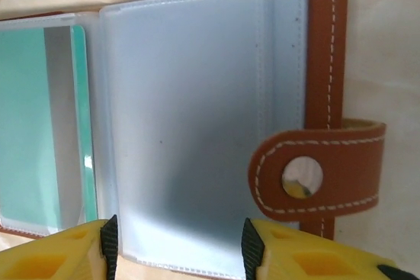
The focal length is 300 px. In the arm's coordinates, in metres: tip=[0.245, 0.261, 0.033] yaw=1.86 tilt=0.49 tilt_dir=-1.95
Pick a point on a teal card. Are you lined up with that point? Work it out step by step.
Teal card: at (21, 125)
Going straight down, the gripper lands at: (194, 215)
Error right in the image: about -0.080 m
Error up in the image: about 0.027 m
Image right, in the arm's axes = (cos(yaw), sin(yaw)) = (cos(1.86), sin(1.86)) = (-0.285, 0.958)
Image up, in the arm's axes = (-sin(yaw), cos(yaw)) = (-0.958, -0.285)
Move = error right * image right + error up * image up = -0.080 * (-0.285, 0.958) + 0.027 * (-0.958, -0.285) = (-0.003, -0.084) m
Target = tip + move = (0.245, 0.261) + (-0.003, -0.084) = (0.242, 0.177) m
Length of the move = sqrt((-0.003)^2 + (-0.084)^2) = 0.084 m
Lined up (within 0.02 m)? 0.084 >= 0.02, so no
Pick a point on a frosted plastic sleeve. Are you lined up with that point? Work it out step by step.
Frosted plastic sleeve: at (185, 125)
Going straight down, the gripper lands at: (194, 215)
Error right in the image: about -0.003 m
Error up in the image: about 0.031 m
Image right, in the arm's axes = (cos(yaw), sin(yaw)) = (cos(1.86), sin(1.86)) = (-0.285, 0.958)
Image up, in the arm's axes = (-sin(yaw), cos(yaw)) = (-0.958, -0.285)
Move = error right * image right + error up * image up = -0.003 * (-0.285, 0.958) + 0.031 * (-0.958, -0.285) = (-0.029, -0.012) m
Target = tip + move = (0.245, 0.261) + (-0.029, -0.012) = (0.216, 0.249) m
Length of the move = sqrt((-0.029)^2 + (-0.012)^2) = 0.031 m
Lined up (within 0.02 m)? 0.031 >= 0.02, so no
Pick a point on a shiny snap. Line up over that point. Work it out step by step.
Shiny snap: at (302, 177)
Going straight down, the gripper lands at: (194, 215)
Error right in the image: about 0.034 m
Error up in the image: about 0.021 m
Image right, in the arm's axes = (cos(yaw), sin(yaw)) = (cos(1.86), sin(1.86)) = (-0.285, 0.958)
Image up, in the arm's axes = (-sin(yaw), cos(yaw)) = (-0.958, -0.285)
Move = error right * image right + error up * image up = 0.034 * (-0.285, 0.958) + 0.021 * (-0.958, -0.285) = (-0.030, 0.027) m
Target = tip + move = (0.245, 0.261) + (-0.030, 0.027) = (0.215, 0.288) m
Length of the move = sqrt((-0.030)^2 + 0.027^2) = 0.040 m
Lined up before the move (within 0.02 m)? 0.040 >= 0.02, so no
